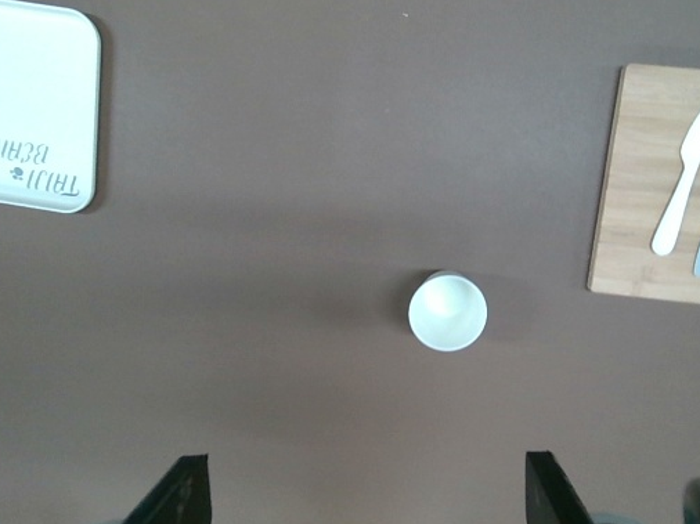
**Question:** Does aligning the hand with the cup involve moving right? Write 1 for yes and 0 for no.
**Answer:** 1

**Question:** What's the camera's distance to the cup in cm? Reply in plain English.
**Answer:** It's about 59.0 centimeters away.

